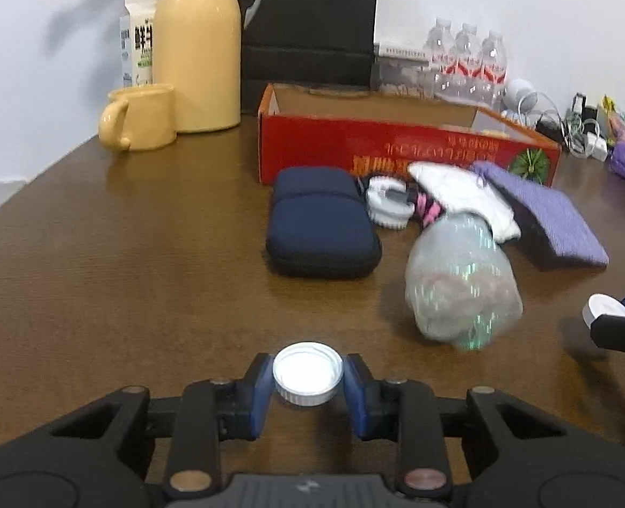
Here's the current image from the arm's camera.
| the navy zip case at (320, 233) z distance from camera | 25.0 cm. |
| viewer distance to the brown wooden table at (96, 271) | 24.6 cm. |
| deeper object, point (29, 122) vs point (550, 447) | Point (29, 122). |
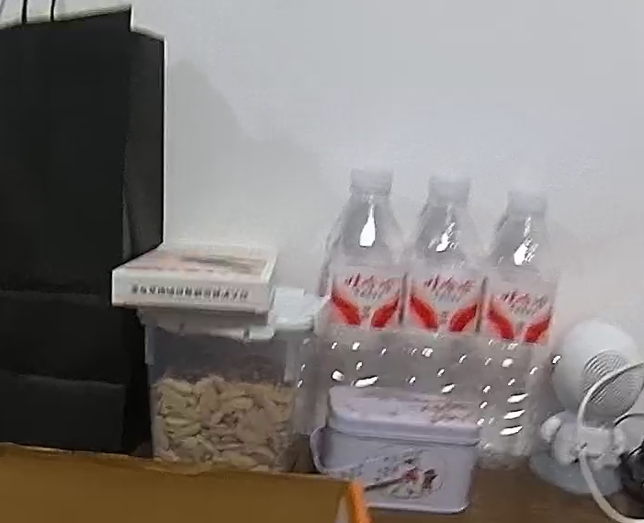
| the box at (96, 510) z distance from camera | 31.0 cm. |
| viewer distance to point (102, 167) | 44.2 cm. |
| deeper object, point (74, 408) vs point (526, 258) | Point (526, 258). |
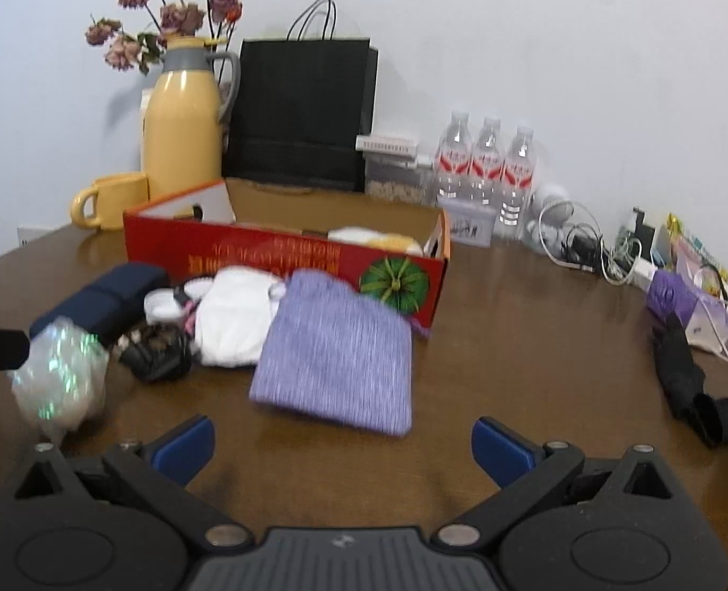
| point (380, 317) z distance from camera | 28.7 cm. |
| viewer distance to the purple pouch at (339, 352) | 25.1 cm. |
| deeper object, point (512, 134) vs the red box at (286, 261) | Point (512, 134). |
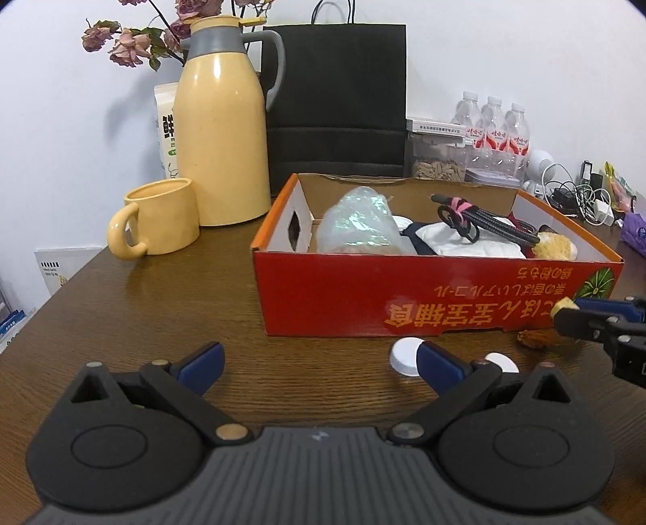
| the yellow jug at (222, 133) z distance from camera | 35.5 cm. |
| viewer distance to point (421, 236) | 27.1 cm. |
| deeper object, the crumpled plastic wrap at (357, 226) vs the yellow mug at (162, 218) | The yellow mug. |
